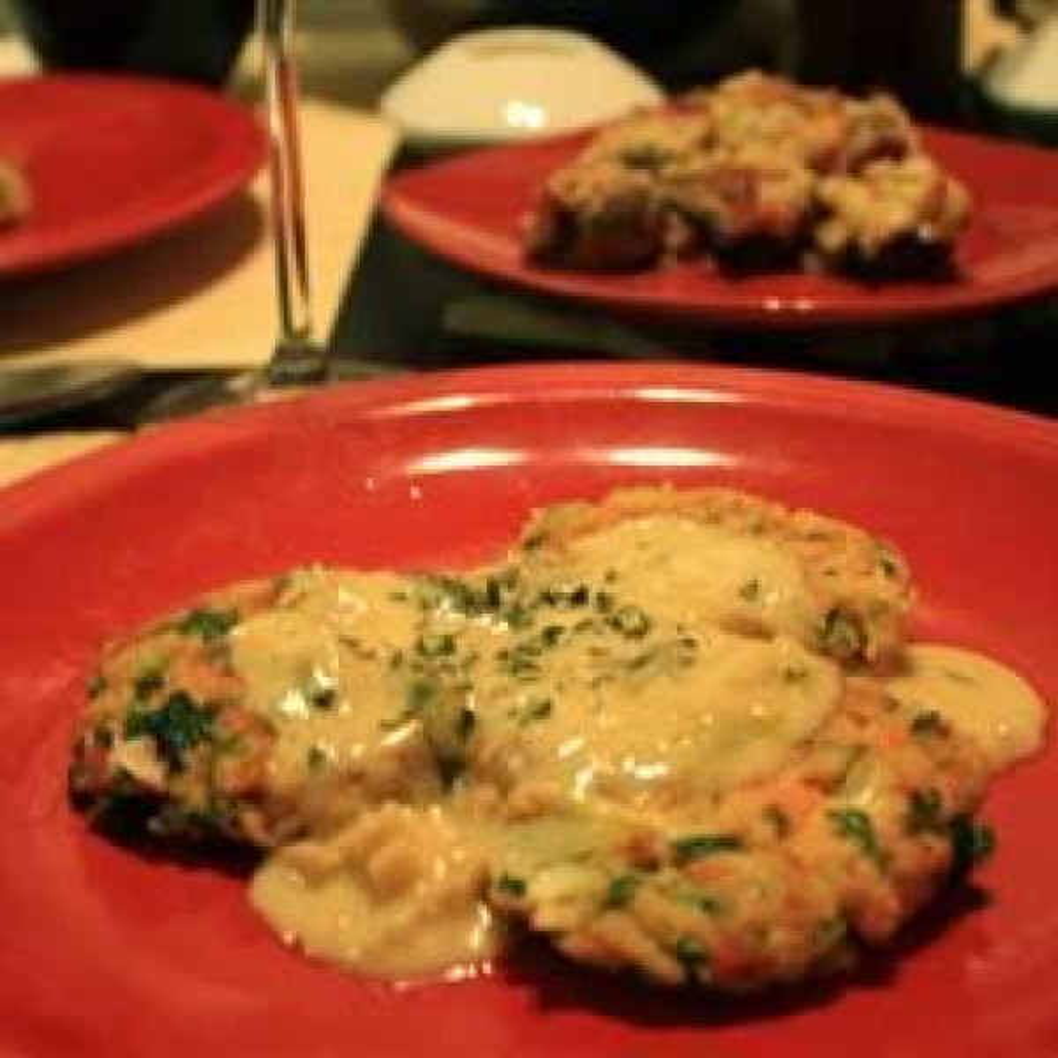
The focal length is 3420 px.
Judging from the image, the pale yellow sauce at (x=536, y=722) is about 0.15 m long.
Measured from the camera, the closer of the white bowl at (x=514, y=87) and the pale yellow sauce at (x=536, y=722) is the pale yellow sauce.
Judging from the image, the white bowl at (x=514, y=87) is about 0.10 m long.
